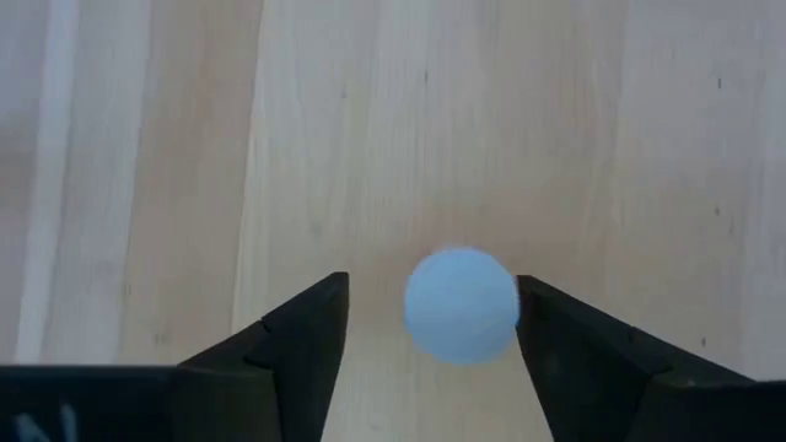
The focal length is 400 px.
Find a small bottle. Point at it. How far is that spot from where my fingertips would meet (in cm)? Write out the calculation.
Where the fingertips would meet: at (433, 294), depth ≈ 11.0 cm
Small bottle: at (461, 306), depth ≈ 8.8 cm
Ahead = object depth - fingertip depth = 8.8 - 11.0 = -2.2 cm
Right of the fingertips ≈ 0.4 cm
Down from the fingertips ≈ -0.1 cm
Total distance = sqrt(ahead^2 + right^2 + down^2) = sqrt((-2.2)^2 + 0.4^2 + (-0.1)^2) = 2.2 cm
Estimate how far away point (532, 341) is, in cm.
9.3
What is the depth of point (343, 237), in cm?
15.5
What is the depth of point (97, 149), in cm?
16.6
